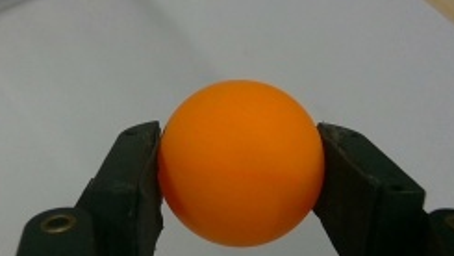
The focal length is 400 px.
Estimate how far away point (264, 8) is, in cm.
27.0
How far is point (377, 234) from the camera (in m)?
0.071
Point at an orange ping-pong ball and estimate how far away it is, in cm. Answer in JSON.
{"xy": [239, 156], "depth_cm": 7.5}
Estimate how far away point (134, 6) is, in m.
0.257
